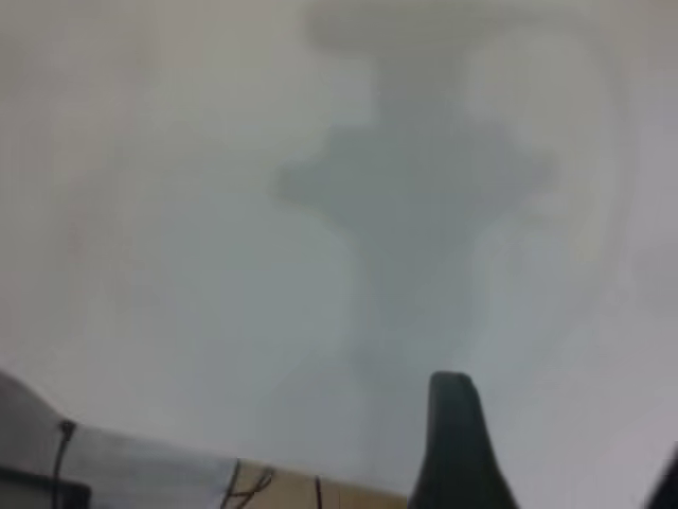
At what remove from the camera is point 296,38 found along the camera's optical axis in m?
0.348

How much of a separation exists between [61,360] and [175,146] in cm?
15.0

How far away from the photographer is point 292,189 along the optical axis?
14.72 inches

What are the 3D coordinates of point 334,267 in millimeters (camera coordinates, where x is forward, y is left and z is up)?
(391, -1, -5)

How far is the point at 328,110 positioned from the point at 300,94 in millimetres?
18

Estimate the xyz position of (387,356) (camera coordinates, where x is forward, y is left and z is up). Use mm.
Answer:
(412, -35, -62)

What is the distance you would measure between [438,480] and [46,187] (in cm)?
33.3

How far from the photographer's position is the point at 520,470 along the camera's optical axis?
0.447m

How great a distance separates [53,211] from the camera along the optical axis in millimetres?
368

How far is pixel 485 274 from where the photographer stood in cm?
39.9

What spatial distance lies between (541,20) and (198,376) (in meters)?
0.289

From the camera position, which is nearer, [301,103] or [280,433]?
[301,103]

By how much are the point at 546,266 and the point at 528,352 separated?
0.059 m

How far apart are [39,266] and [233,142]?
13.5 cm

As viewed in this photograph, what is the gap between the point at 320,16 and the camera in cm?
34.6

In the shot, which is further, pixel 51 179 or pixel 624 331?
pixel 624 331

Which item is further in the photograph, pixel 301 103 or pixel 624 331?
pixel 624 331

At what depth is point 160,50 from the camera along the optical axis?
1.134 ft

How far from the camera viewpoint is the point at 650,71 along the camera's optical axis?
0.367 meters

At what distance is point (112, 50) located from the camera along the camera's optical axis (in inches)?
13.54

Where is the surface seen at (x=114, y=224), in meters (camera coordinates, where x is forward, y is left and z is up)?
(0.373, 0.126, 0.021)
